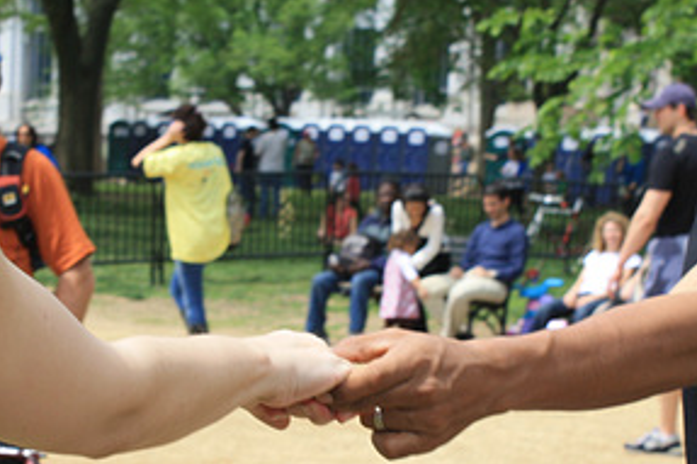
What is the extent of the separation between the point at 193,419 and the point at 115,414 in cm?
21

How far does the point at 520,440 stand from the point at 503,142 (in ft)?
124

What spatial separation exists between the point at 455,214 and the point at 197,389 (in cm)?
2563

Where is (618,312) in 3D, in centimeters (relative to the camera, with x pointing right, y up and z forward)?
(38, -11, 228)

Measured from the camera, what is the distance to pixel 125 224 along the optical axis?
2091cm

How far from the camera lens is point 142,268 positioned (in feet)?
68.2

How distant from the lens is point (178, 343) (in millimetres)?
1913

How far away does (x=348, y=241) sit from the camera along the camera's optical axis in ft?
50.4

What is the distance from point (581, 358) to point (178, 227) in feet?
40.9

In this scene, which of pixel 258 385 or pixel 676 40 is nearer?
pixel 258 385

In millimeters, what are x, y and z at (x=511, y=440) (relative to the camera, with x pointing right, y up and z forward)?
(1059, -1359, 10496)

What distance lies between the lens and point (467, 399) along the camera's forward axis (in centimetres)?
235

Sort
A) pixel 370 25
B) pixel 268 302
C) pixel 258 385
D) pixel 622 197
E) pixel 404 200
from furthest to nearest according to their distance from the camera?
pixel 370 25 → pixel 622 197 → pixel 268 302 → pixel 404 200 → pixel 258 385

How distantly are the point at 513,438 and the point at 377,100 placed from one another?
6139 centimetres

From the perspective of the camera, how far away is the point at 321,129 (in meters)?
46.6

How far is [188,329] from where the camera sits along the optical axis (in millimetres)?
15233

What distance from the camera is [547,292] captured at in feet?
56.0

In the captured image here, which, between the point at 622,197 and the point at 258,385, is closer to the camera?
the point at 258,385

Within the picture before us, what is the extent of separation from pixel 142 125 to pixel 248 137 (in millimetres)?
8743

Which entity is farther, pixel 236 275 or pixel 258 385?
pixel 236 275

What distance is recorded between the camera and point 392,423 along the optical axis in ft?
8.20

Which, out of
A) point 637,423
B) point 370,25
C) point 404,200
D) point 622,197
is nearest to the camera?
point 637,423

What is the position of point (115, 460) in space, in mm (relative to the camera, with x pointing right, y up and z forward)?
(-1331, -1303, 9138)
